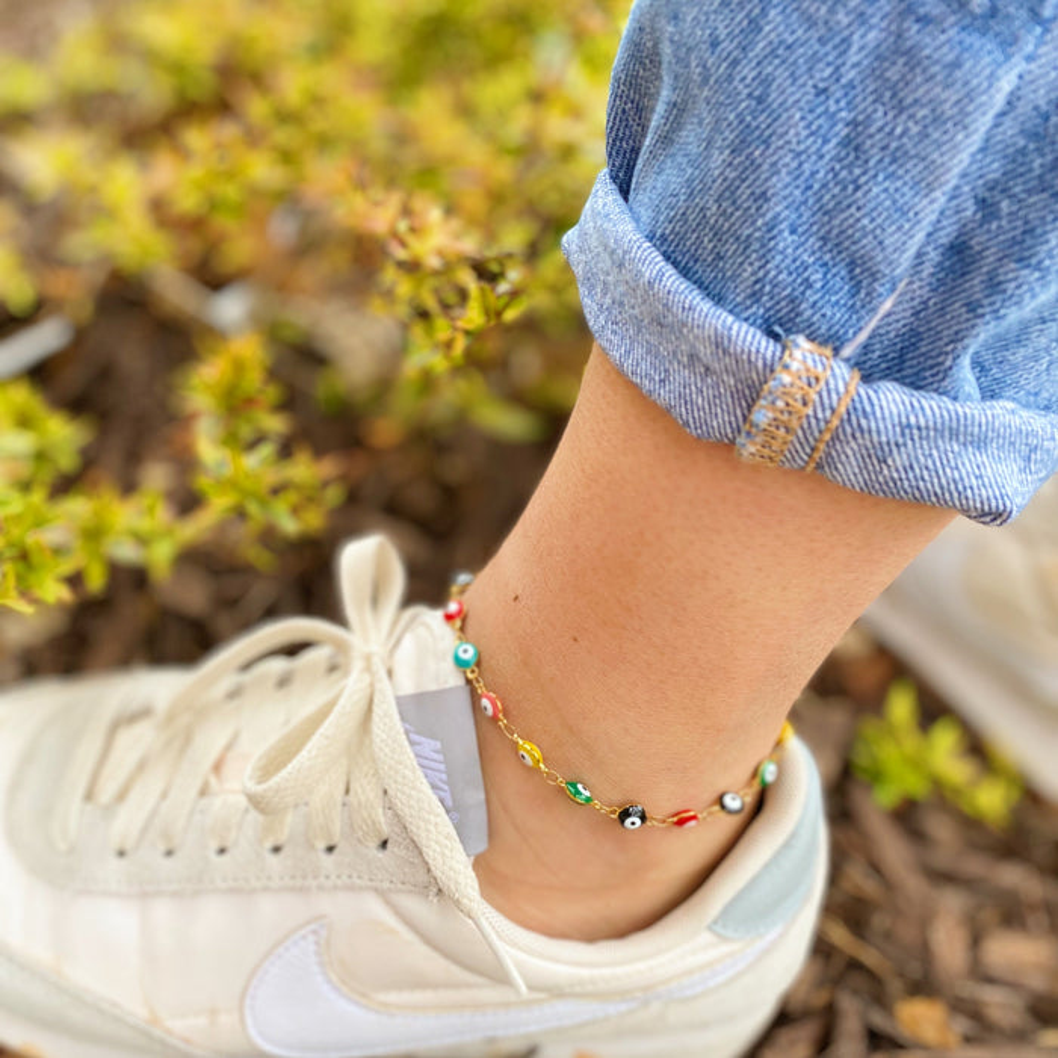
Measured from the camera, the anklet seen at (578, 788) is 34 cm away.
